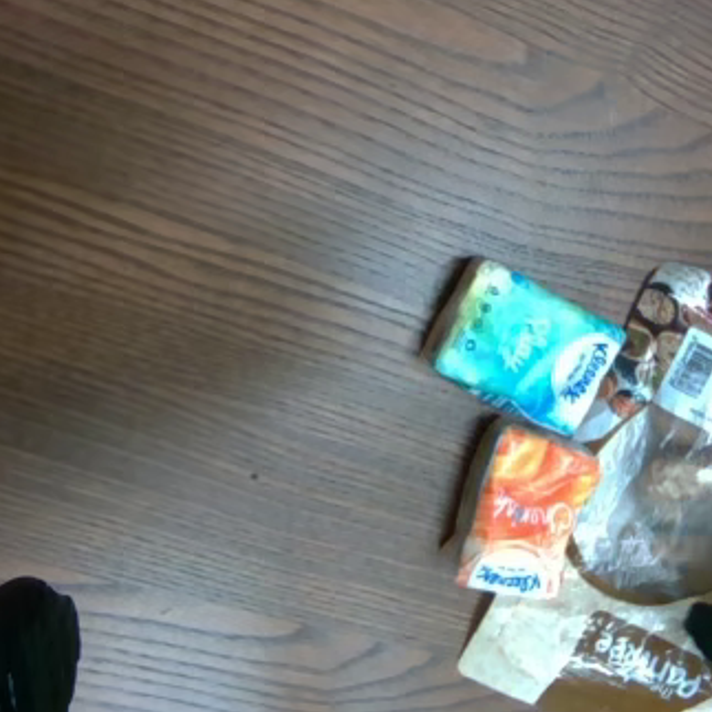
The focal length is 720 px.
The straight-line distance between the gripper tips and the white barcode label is 27.8 cm.
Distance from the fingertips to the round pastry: 29.1 cm.
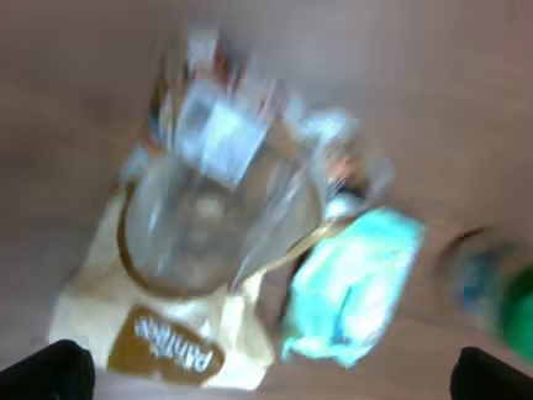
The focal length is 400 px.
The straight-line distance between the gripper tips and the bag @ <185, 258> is 16.6 cm.
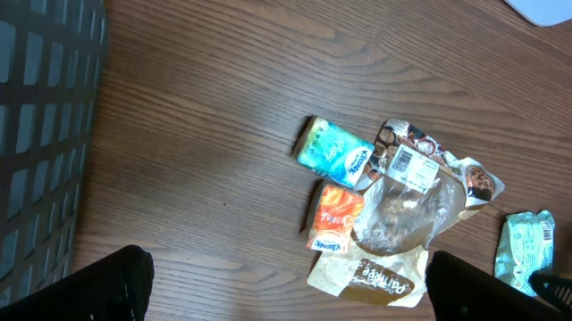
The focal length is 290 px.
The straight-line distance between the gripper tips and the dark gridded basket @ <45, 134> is 17.8 cm.
